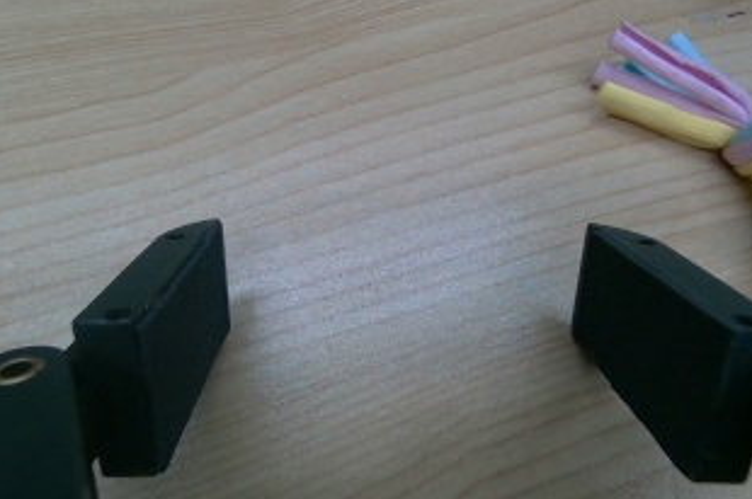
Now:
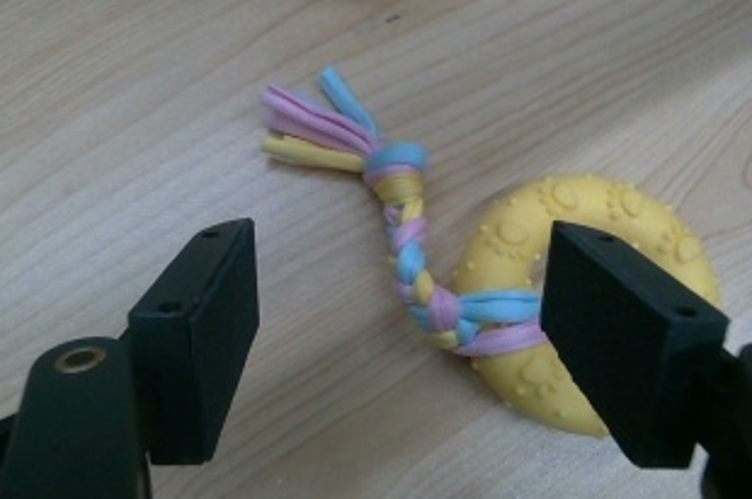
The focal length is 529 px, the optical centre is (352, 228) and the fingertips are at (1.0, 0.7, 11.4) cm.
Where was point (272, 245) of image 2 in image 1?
[592, 210]
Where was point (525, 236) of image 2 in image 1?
out of view
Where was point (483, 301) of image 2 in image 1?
out of view
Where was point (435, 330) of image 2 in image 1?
out of view
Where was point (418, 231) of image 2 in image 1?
out of view
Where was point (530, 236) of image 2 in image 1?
out of view
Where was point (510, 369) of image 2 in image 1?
out of view
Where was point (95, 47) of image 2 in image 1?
out of view
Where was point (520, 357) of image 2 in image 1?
out of view
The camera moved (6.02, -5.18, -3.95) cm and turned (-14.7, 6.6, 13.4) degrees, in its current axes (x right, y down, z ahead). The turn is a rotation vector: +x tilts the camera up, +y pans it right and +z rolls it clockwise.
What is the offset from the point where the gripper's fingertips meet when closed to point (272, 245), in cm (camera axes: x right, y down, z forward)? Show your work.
Same point in image 1: (592, 210)
Lens distortion: small
With the camera's turn undone = (592, 210) rotated by (14.7, -6.6, -13.4) degrees = (506, 25)
Parallax in x = 506 - 272 = 234 px
Pixels from centre = 506 - 352 = 154 px
Depth = (focal length × move right - pixels from centre × move ahead) / parallax = (529 × 6.02 - 154 × (-3.95)) / 234 = (3184.58 - (-608.3)) / 234 = 3792.88 / 234 = 16.2 cm
Right of the camera = (x - centre x) × depth / focal length = (272 - 352) × 16.2 / 529 = -2.4 cm
Down from the camera = (y - centre y) × depth / focal length = (245 - 228) × 16.2 / 529 = 0.5 cm
From the fingertips = (right, down, depth) - fingertips = (-2.4, 0.5, 16.2) - (1.0, 0.7, 11.4) = (-3.4, -0.2, 4.8) cm
Would closing now pinch that exact spot? no
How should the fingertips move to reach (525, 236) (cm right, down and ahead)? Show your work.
Same point in image 1: out of view, so can't triangulate
Depth by eye ≈ 13.5 cm
Right of the camera = (x - centre x) × depth / focal length = (525 - 352) × 13.5 / 529 = 4.4 cm
Down from the camera = (y - centre y) × depth / focal length = (236 - 228) × 13.5 / 529 = 0.2 cm
From the fingertips = (right, down, depth) - fingertips = (4.4, 0.2, 13.5) - (1.0, 0.7, 11.4) = (3.4, -0.5, 2.1) cm
Would closing now pinch that exact spot? no
